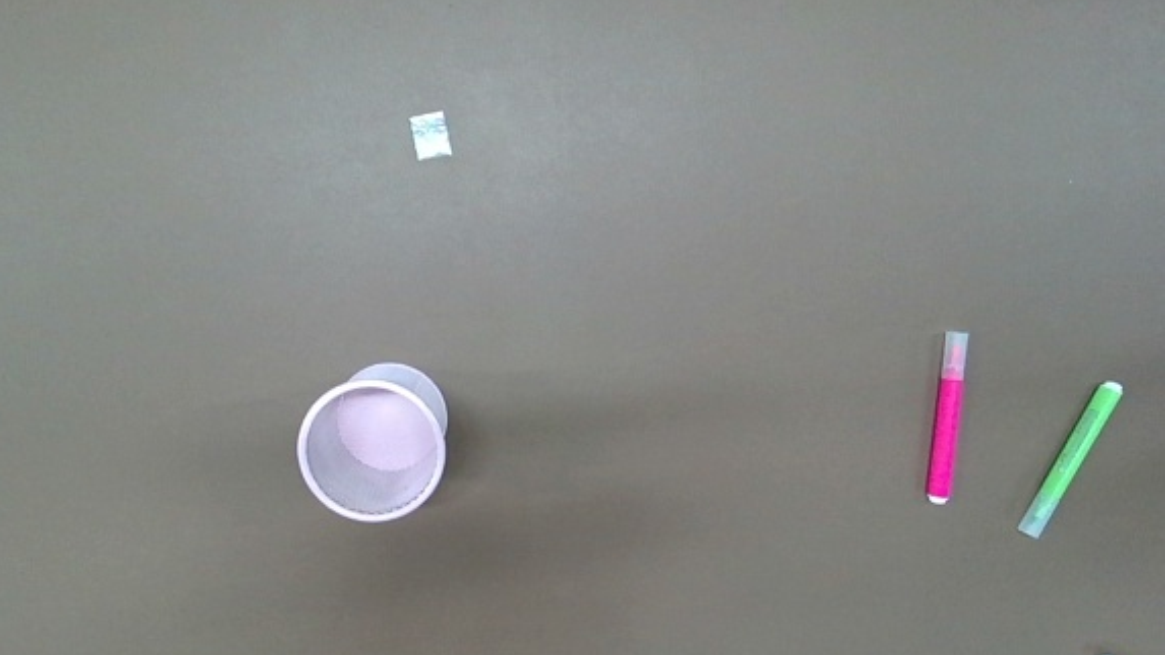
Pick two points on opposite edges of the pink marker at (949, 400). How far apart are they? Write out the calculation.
True span: about 13.1 cm
Endpoints: (937, 503), (958, 332)
Apparent span = sqrt((958 - 937)^2 + (503 - 332)^2) = 172 px
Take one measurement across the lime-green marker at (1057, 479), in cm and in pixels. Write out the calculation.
True span: about 13.1 cm
Endpoints: (1026, 534), (1114, 383)
Apparent span = sqrt((1114 - 1026)^2 + (534 - 383)^2) = 175 px
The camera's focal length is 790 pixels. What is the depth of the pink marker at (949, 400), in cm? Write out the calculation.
Distance = focal length * true span / apparent span = 790 * 13.1 / 172 = 60.2 cm
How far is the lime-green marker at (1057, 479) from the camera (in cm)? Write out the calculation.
Distance = focal length * true span / apparent span = 790 * 13.1 / 175 = 59.1 cm
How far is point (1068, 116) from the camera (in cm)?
56.1
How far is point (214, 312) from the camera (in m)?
0.56
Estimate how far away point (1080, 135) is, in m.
0.56
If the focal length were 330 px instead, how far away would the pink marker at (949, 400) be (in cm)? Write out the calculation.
Distance = focal length * true span / apparent span = 330 * 13.1 / 172 = 25.1 cm
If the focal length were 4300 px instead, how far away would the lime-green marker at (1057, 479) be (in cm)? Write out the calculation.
Distance = focal length * true span / apparent span = 4300 * 13.1 / 175 = 321.9 cm
